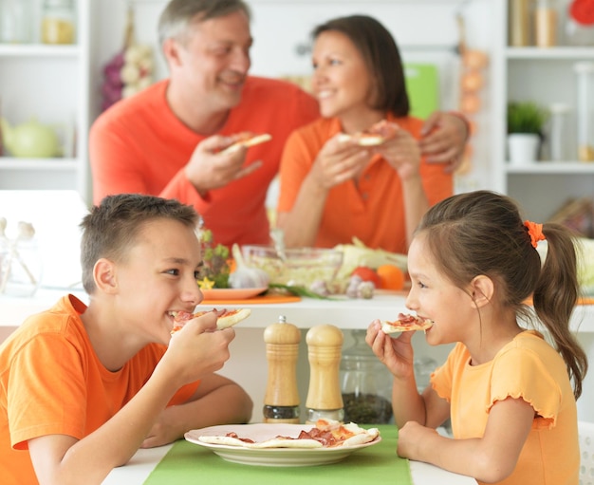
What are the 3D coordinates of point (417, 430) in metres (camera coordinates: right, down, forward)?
(0.17, 0.27, 1.30)

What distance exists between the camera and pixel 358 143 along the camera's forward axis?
2773 millimetres

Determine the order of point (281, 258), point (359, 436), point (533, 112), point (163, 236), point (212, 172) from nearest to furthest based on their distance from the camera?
1. point (359, 436)
2. point (163, 236)
3. point (281, 258)
4. point (212, 172)
5. point (533, 112)

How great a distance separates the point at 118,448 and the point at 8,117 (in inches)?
141

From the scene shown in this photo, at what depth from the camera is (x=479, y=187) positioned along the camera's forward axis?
444cm

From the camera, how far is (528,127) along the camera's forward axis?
14.0 feet

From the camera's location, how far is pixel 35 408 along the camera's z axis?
1.29 meters

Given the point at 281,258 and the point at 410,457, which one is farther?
the point at 281,258

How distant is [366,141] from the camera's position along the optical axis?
2.74 m

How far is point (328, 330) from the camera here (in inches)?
56.6

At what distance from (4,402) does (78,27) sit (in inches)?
129

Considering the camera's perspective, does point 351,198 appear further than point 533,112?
No

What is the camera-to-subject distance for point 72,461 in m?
1.25

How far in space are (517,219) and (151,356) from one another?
2.28 feet

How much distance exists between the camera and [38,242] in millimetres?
1913

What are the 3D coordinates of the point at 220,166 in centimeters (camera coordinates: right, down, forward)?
(-23, -23, 273)

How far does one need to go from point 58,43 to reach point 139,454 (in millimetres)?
3395

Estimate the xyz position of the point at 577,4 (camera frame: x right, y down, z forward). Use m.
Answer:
(1.32, -1.12, 4.27)

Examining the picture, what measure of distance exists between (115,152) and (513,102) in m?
2.19

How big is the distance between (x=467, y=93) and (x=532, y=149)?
42cm

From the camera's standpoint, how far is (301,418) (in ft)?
6.17

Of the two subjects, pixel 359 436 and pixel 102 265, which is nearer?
pixel 359 436

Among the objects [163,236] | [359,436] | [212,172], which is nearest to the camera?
[359,436]
